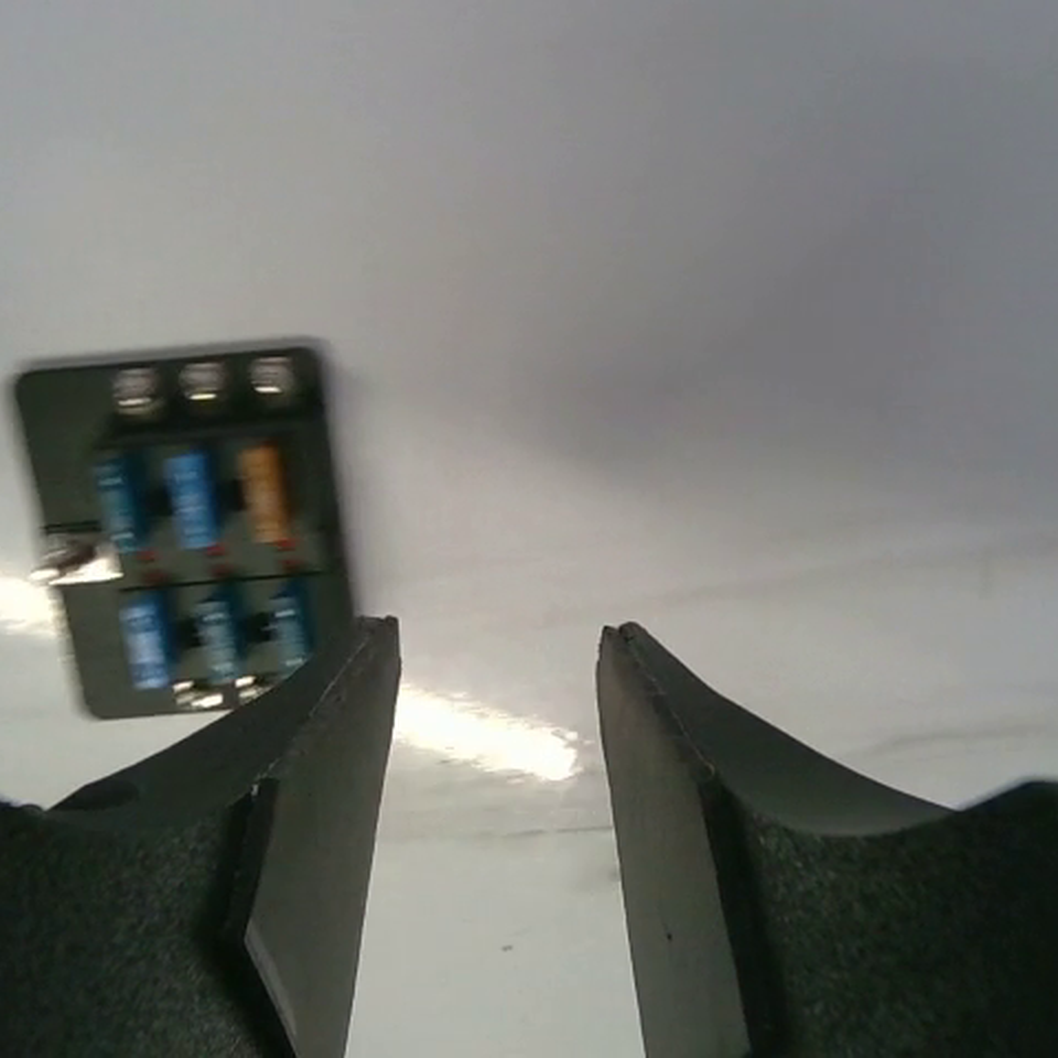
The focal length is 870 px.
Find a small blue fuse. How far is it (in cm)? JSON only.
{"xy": [214, 616], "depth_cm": 21.2}
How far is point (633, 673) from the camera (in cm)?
11.6
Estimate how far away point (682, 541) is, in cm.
21.1
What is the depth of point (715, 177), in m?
0.19
